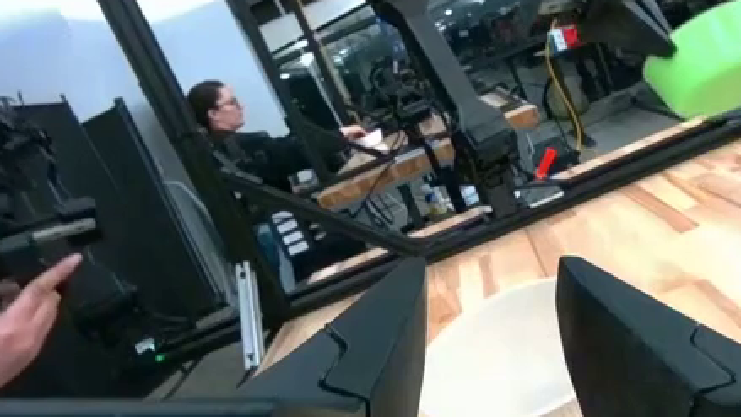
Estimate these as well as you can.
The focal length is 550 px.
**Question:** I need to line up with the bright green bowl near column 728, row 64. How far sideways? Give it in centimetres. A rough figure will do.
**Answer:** The side offset from the fingertips to the bright green bowl near column 728, row 64 works out to 20cm right.

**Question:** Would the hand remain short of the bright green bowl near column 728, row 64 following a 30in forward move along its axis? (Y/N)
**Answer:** N.

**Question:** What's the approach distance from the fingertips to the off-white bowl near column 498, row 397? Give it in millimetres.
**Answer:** Along the tool axis, the off-white bowl near column 498, row 397 sits beyond the tool tip by 229mm.

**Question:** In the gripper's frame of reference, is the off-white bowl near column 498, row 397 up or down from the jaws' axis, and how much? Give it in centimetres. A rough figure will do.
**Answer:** The up/down move of the end effector in its own frame that lines it up with the off-white bowl near column 498, row 397 is 22cm down.

